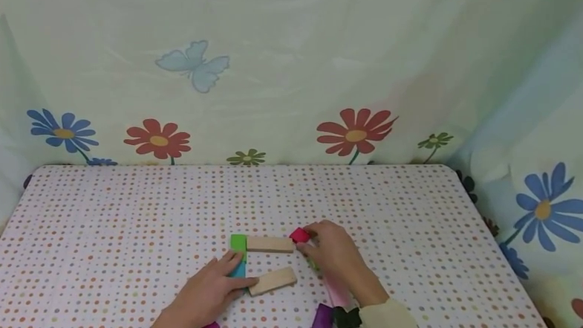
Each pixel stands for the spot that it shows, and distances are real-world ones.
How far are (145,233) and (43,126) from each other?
34.5 cm

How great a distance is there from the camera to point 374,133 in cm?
79.5

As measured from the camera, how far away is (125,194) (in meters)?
0.767

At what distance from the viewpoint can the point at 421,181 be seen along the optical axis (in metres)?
0.892

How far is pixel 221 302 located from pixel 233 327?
78 millimetres

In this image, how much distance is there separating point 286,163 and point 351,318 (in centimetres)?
40.0

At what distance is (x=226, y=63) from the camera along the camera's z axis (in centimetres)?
58.6

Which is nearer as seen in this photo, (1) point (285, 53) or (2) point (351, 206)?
(1) point (285, 53)

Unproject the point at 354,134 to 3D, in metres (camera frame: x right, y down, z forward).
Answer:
(0.126, -0.069, 0.780)

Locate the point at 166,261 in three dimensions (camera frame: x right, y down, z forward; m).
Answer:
(-0.243, 0.215, 0.677)

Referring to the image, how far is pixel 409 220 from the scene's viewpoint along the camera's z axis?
0.818 metres

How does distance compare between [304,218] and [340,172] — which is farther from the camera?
[340,172]

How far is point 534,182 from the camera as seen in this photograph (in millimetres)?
765

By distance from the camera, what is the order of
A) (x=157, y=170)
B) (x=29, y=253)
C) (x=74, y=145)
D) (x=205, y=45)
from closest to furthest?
(x=205, y=45), (x=29, y=253), (x=74, y=145), (x=157, y=170)

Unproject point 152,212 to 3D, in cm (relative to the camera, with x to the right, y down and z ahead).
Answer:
(-30.5, 12.2, 74.9)

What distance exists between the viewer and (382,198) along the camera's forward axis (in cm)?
84.4

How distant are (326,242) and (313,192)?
0.669ft

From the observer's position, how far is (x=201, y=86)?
2.037 ft

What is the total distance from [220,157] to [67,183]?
1.245 feet

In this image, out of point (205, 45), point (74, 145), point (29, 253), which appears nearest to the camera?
point (205, 45)

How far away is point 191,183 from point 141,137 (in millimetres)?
171

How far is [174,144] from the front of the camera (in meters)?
0.763

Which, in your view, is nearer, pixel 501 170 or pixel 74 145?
pixel 74 145
